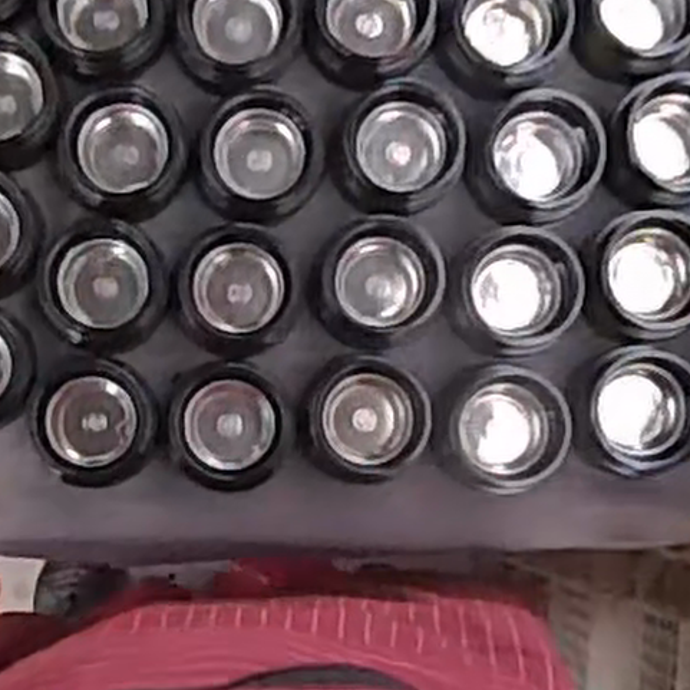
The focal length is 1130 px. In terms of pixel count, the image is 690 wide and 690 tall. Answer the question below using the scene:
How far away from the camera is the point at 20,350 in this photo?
0.561 m

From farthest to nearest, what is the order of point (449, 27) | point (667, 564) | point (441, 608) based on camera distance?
point (667, 564) → point (449, 27) → point (441, 608)

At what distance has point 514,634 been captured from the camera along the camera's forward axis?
0.526m

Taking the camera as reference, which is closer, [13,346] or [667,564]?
[13,346]

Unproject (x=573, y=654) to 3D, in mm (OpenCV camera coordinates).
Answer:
(203, 279, 1024)

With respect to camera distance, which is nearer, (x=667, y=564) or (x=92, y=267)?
(x=92, y=267)

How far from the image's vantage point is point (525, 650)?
518 mm

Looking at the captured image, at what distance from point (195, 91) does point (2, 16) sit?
0.106m

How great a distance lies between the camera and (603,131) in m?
0.599

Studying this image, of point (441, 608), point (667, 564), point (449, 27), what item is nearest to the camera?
point (441, 608)

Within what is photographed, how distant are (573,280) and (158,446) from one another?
22.9 centimetres

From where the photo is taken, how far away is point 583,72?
62.6 centimetres

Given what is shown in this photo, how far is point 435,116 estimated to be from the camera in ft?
1.964

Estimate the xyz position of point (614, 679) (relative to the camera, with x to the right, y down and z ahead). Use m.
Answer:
(0.214, 0.268, 0.912)

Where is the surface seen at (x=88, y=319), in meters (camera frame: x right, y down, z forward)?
(-0.129, -0.013, 0.560)

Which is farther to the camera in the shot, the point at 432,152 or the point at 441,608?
the point at 432,152

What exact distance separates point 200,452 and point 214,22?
8.84 inches

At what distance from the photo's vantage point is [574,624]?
3.405 ft

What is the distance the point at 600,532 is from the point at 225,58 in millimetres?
323

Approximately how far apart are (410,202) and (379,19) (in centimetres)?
9.8

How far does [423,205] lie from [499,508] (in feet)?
0.553

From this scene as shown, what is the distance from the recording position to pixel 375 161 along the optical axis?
0.609 meters

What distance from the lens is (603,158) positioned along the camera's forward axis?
0.600 metres
